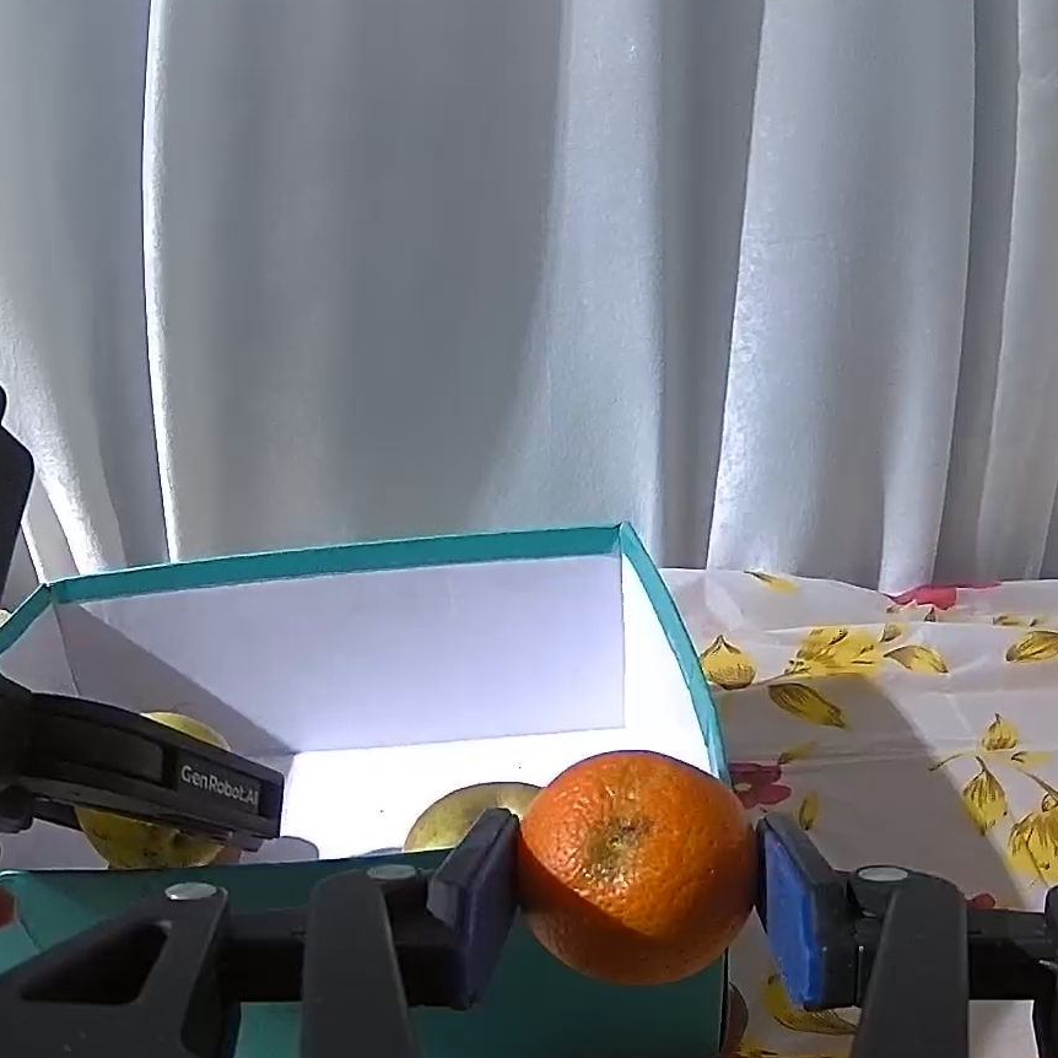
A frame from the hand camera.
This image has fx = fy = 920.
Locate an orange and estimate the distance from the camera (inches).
(637,865), 4.5 in

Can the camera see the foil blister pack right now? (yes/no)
No.

